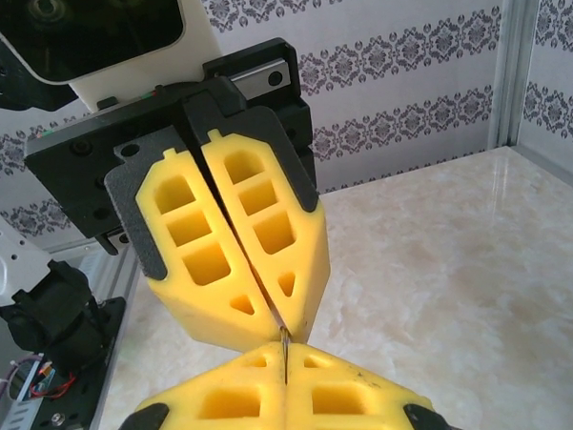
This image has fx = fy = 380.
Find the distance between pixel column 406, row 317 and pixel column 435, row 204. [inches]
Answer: 9.5
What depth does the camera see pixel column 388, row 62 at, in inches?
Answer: 26.0
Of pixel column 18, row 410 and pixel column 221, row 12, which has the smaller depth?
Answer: pixel column 18, row 410
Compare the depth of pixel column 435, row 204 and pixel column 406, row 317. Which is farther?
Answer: pixel column 435, row 204
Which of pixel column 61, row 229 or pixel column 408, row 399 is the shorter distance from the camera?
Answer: pixel column 408, row 399
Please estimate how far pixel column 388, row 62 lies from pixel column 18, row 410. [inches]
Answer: 29.6
